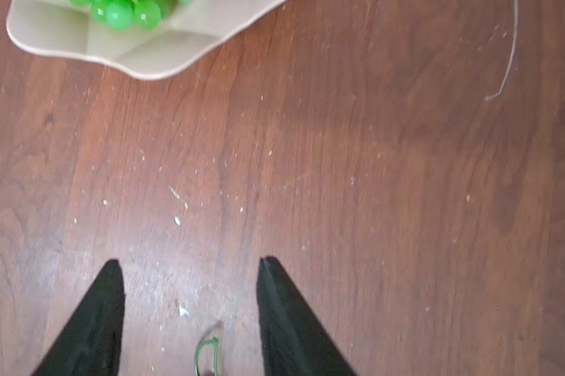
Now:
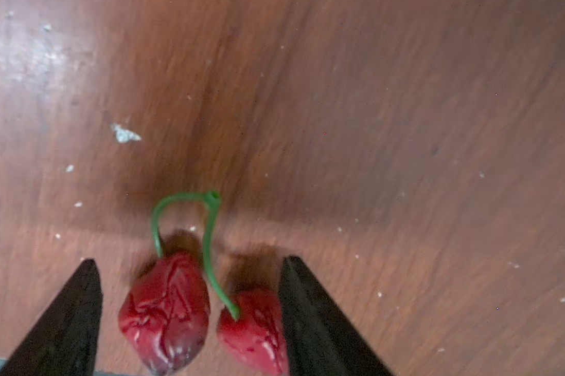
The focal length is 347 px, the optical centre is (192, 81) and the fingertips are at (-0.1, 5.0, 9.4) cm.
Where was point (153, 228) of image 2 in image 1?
[195, 367]
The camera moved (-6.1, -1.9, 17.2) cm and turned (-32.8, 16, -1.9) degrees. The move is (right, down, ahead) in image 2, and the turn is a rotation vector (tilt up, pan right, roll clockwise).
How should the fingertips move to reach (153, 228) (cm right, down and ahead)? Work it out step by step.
Same point in image 1: (195, 367)
Lens distortion: small, but non-square pixels can throw off triangulation
Depth by eye ≈ 10.8 cm
Right of the camera ≈ -1.2 cm
Down from the camera ≈ 4.3 cm
From the fingertips = (right, down, depth) - fingertips = (-1.2, 4.3, 10.8) - (-0.1, 5.0, 9.4) = (-1.1, -0.7, 1.4) cm
Would closing now pinch that exact spot? no
